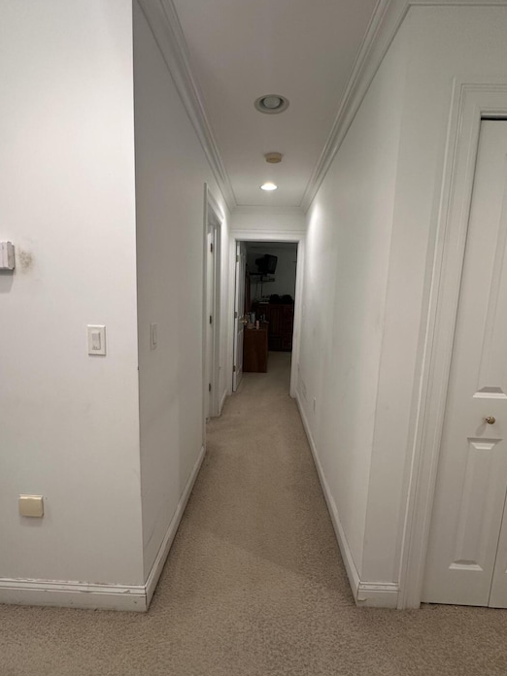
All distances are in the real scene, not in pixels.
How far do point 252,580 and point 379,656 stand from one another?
593 millimetres

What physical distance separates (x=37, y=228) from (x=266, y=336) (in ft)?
14.8

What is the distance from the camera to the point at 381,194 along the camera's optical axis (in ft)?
4.48

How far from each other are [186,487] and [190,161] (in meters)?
2.08

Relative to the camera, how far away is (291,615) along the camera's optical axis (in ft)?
4.50

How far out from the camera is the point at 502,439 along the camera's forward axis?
1.32 meters

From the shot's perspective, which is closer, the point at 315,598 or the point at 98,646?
the point at 98,646

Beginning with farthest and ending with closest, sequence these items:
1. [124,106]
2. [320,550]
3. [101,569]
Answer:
[320,550] > [101,569] > [124,106]

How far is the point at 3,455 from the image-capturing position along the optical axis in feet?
4.36

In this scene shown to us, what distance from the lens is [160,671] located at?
3.76 feet

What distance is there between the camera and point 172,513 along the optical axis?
5.88 feet

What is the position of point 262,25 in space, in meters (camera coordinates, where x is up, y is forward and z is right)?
(1.30, 1.35, 0.04)

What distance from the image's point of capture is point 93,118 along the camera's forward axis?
118cm

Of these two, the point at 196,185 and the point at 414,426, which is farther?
the point at 196,185

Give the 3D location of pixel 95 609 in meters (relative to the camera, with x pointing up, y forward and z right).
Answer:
(-1.18, 1.38, -0.68)

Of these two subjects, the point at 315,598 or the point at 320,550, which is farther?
the point at 320,550

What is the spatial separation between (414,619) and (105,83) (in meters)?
2.45

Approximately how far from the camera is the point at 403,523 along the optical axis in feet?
4.44

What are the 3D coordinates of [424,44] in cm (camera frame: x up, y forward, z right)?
(104, 114, 61)

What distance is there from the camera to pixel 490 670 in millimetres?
1177

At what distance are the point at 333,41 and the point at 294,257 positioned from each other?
6.57m

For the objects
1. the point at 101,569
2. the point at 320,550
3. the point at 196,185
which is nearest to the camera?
the point at 101,569

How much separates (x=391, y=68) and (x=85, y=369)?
1701mm
